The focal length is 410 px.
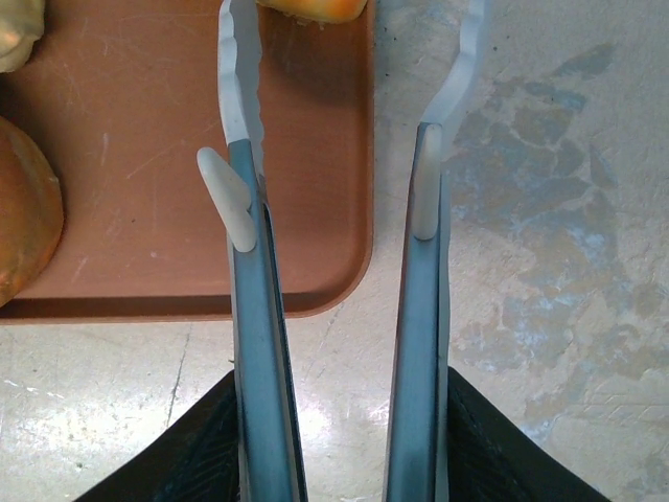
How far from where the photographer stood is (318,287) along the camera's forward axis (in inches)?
7.63

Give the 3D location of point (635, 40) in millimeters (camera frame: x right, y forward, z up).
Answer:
(149, 202, 104)

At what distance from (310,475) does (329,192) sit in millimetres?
140

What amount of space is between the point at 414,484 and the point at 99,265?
0.171m

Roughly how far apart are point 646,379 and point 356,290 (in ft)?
0.529

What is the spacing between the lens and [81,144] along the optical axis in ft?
0.598

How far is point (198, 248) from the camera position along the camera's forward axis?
0.620 ft

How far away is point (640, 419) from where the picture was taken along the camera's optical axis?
214mm

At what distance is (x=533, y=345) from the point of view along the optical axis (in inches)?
8.17

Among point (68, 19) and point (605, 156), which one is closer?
point (68, 19)

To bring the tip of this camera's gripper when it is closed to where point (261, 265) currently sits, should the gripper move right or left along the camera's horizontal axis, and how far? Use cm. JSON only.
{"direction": "left", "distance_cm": 1.8}

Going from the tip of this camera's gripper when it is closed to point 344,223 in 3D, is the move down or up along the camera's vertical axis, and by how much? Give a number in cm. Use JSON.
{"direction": "up", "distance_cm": 4.4}

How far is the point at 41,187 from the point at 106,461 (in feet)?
0.430

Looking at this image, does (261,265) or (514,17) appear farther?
(514,17)

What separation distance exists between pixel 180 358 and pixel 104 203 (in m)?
0.080

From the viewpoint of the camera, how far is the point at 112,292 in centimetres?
18.8

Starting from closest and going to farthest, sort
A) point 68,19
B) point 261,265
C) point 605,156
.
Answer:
point 261,265, point 68,19, point 605,156

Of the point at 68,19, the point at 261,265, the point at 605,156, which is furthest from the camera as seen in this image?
the point at 605,156

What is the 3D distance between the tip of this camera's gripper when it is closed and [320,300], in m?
0.096

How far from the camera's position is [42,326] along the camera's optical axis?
19.0cm

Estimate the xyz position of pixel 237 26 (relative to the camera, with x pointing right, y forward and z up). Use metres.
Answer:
(-0.034, 0.142, 0.078)

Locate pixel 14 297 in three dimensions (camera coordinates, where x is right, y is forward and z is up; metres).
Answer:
(-0.146, 0.185, -0.022)

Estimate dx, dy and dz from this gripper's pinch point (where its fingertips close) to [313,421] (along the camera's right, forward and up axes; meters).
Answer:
(-0.012, 0.106, -0.053)

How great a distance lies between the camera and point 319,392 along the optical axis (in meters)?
0.201

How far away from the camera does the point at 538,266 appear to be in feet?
0.674

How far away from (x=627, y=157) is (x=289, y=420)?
21.7 cm
